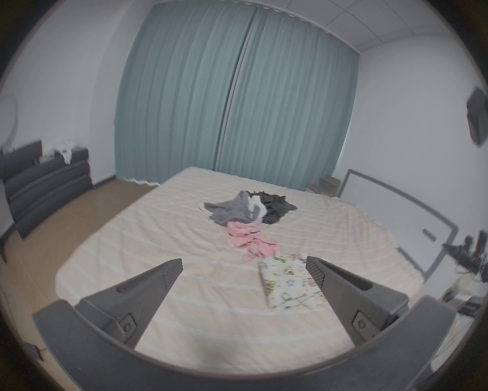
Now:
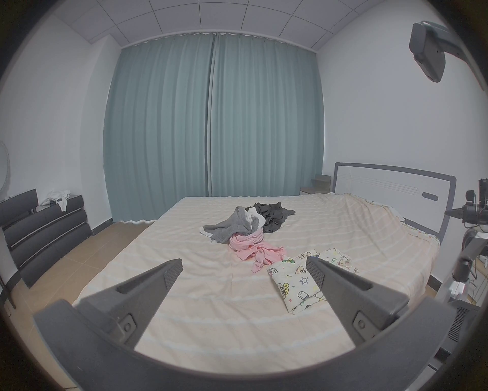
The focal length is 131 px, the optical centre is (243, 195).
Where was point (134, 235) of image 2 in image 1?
[135, 196]
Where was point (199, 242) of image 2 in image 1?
[198, 219]
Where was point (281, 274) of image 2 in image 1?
[270, 271]
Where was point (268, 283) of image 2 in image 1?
[256, 276]
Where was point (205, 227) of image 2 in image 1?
[206, 204]
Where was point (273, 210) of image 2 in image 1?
[276, 203]
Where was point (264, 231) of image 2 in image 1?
[263, 221]
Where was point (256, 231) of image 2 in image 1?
[255, 221]
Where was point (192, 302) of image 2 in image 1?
[181, 280]
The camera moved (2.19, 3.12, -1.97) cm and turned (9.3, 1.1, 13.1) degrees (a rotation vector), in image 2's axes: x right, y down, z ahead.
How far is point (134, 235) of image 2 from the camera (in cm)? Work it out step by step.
In image 1: (135, 196)
Lens distortion: too large to triangulate
Estimated depth ≈ 131.9 cm
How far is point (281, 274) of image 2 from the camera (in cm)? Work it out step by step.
In image 1: (270, 271)
Lens distortion: too large to triangulate
Estimated depth ≈ 35.5 cm
